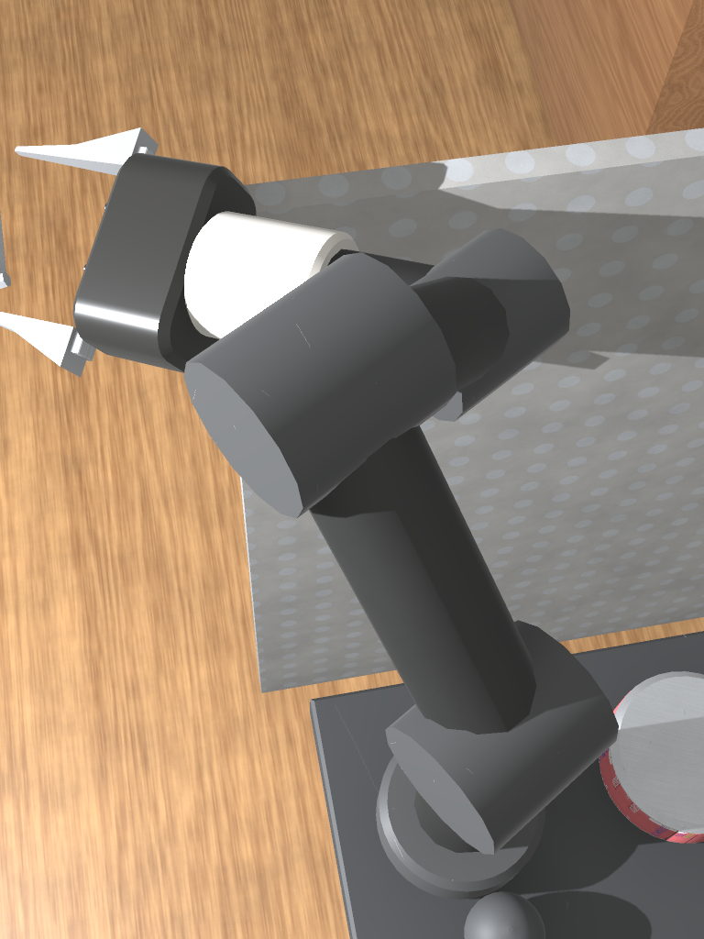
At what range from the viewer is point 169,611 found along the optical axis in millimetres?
1560

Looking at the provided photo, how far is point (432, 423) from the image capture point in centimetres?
96.6

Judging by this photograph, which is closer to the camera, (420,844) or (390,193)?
(420,844)

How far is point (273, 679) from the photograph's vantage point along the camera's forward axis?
4.841 feet

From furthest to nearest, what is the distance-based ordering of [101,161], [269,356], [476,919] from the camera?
[101,161]
[476,919]
[269,356]

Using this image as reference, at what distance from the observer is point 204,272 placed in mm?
613

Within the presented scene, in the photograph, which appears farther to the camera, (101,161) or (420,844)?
(101,161)

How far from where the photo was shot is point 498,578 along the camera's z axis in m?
1.309

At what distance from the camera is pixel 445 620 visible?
0.455 metres

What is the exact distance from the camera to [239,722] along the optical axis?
150.1 cm

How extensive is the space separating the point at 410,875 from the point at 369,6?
1.701m

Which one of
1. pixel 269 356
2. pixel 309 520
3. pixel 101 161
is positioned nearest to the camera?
pixel 269 356

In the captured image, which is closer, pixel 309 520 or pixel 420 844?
pixel 420 844

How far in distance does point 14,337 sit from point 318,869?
2.709ft

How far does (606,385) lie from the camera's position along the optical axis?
0.965 metres

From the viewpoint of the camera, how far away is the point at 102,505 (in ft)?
5.317

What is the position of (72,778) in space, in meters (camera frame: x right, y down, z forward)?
(-0.326, 0.361, 1.464)

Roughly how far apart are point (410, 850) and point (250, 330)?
12.52 inches

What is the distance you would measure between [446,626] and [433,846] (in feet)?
0.686

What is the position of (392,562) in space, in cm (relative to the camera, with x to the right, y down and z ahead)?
(1.4, 3.3, 44.2)

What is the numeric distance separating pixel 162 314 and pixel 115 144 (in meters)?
0.119

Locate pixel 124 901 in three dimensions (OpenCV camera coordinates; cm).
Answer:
(-25.6, 48.5, 140.4)

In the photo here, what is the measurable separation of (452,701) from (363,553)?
0.074 meters
